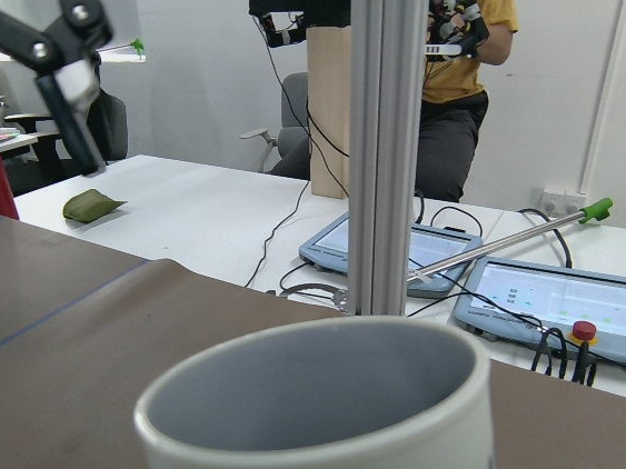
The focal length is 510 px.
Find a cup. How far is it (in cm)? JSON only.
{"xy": [347, 425], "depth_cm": 16.4}
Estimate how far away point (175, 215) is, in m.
1.252
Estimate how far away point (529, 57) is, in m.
2.093
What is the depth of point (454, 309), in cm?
82.0
